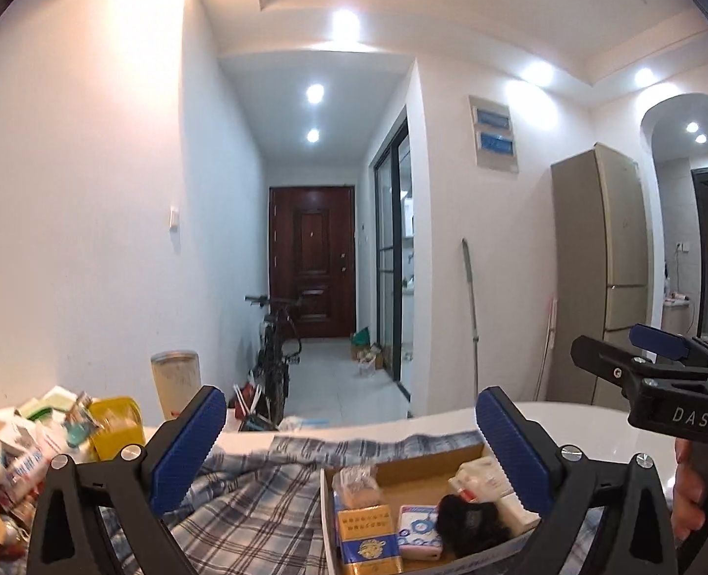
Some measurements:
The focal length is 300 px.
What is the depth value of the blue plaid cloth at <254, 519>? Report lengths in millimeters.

273 mm

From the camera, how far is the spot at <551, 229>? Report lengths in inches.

66.4 in

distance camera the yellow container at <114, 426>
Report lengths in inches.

12.5 in

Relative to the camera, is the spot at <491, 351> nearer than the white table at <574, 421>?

no

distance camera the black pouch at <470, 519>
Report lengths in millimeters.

220 mm

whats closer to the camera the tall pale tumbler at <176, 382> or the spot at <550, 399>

the tall pale tumbler at <176, 382>

